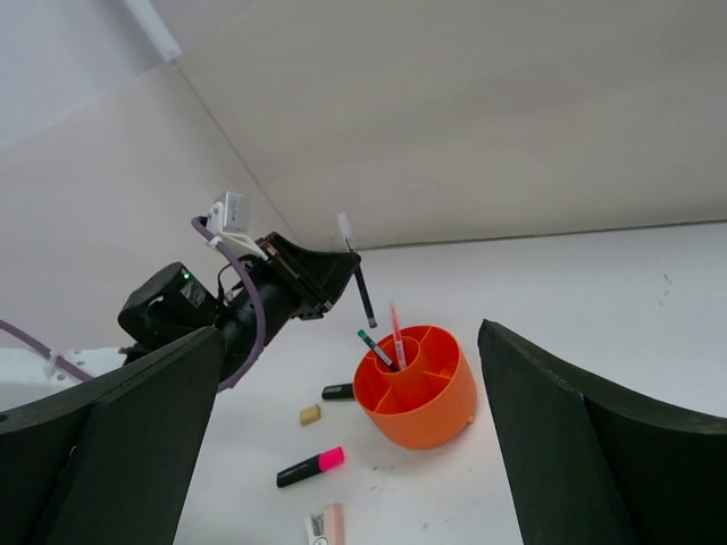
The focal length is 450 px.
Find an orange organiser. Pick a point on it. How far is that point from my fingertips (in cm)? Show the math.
Where the fingertips would meet: at (349, 333), depth ≈ 14.9 cm
Orange organiser: at (420, 405), depth ≈ 56.1 cm
Forward = object depth - fingertip depth = 56.1 - 14.9 = 41.2 cm
Right of the fingertips ≈ 7.4 cm
Down from the fingertips ≈ 14.4 cm
Straight-line distance = √(forward² + right² + down²) = √(41.2² + 7.4² + 14.4²) = 44.3 cm
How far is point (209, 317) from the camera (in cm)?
39.5
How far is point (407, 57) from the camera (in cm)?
73.9
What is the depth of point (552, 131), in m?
0.70
